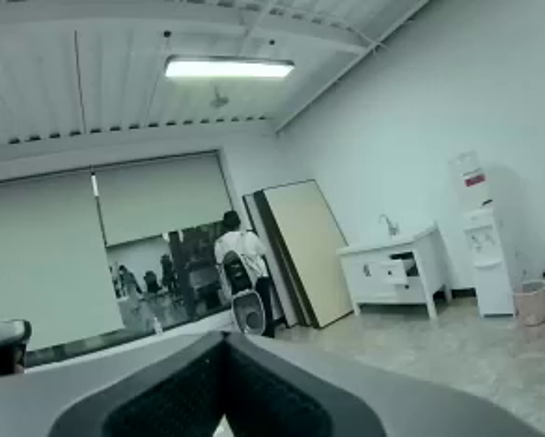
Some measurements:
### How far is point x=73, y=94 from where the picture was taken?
6.6 ft

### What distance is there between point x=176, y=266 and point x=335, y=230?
6.9 ft

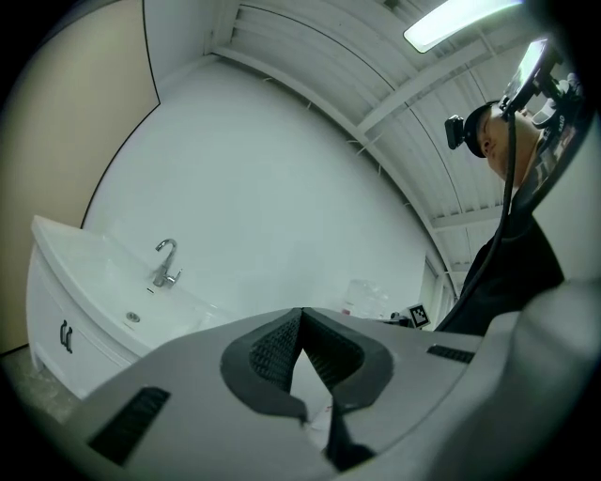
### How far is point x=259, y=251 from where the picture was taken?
2.7 ft

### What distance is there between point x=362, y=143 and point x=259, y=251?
4.9 ft

